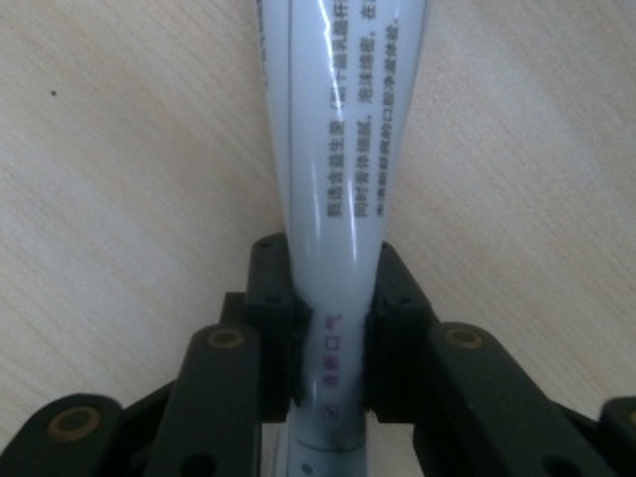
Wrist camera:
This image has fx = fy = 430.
What depth does the camera see point (454, 120) at in inches? Number only.
4.0
what depth is point (64, 233) at
[inches] Number only.
4.0
Give me the depth of point (90, 388). [inches] Number only.
4.5
Is point (158, 34) further back in the scene than point (285, 128)? Write 1 for yes and 0 for no.
1
Along the viewing direction, how far away is point (88, 199) in inches? Number only.
4.0
Depth estimate for point (54, 259), please. [inches] Number only.
4.1
